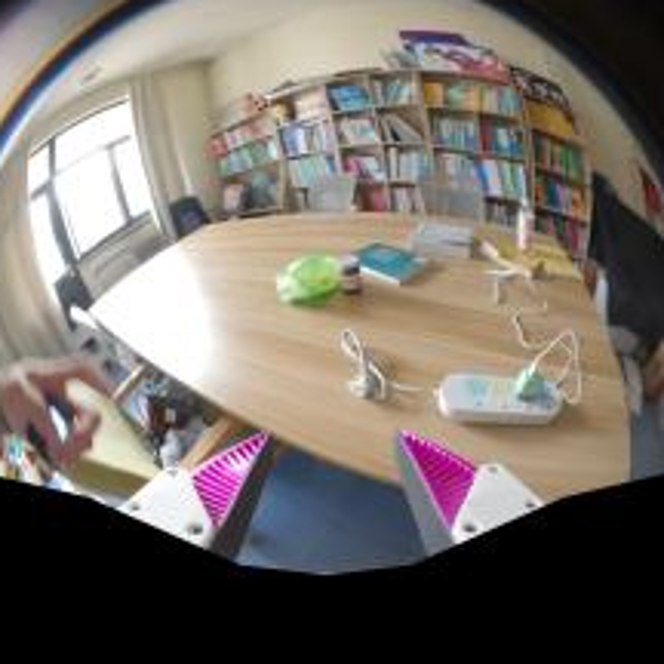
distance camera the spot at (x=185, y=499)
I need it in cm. 7.3cm
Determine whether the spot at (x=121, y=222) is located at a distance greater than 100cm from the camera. yep
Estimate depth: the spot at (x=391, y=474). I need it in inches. 13.1in
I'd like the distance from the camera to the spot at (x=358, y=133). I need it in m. 1.796m
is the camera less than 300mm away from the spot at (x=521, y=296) nope
